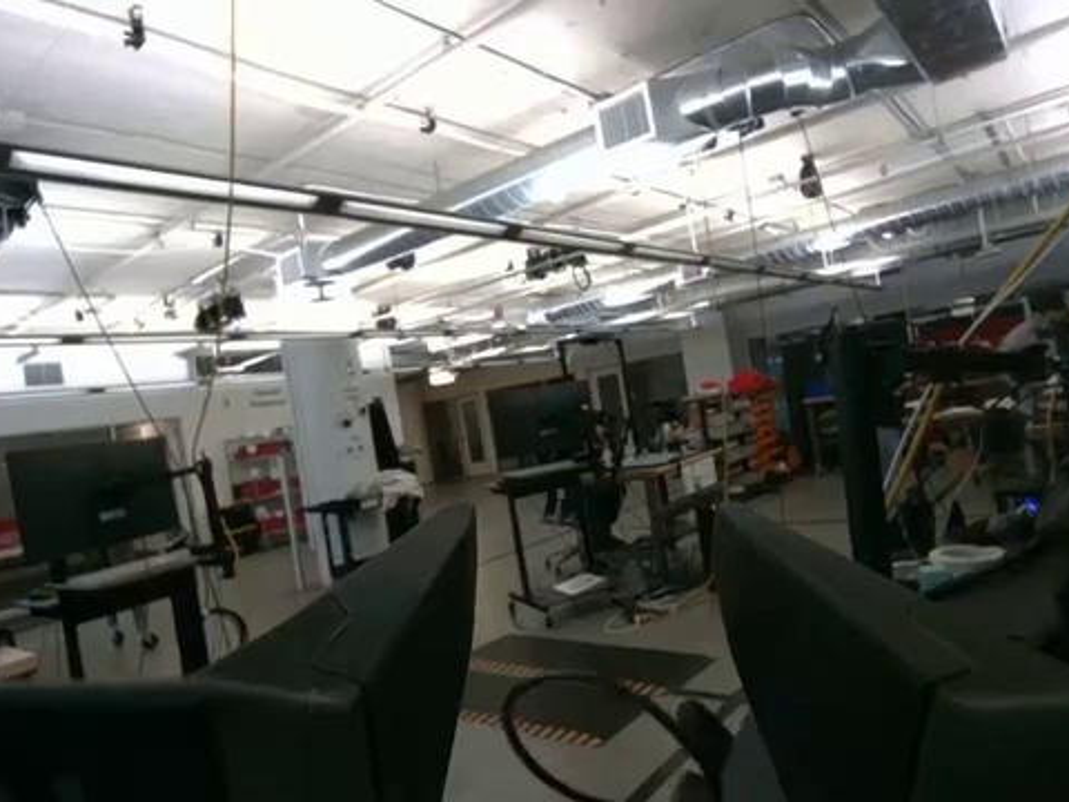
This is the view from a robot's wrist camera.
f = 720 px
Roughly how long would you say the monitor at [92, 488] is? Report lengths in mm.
562 millimeters, roughly.
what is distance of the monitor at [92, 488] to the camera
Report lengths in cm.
Approximately 277.5 centimeters.
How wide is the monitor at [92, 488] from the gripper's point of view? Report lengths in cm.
I'd say 39.9 centimeters.
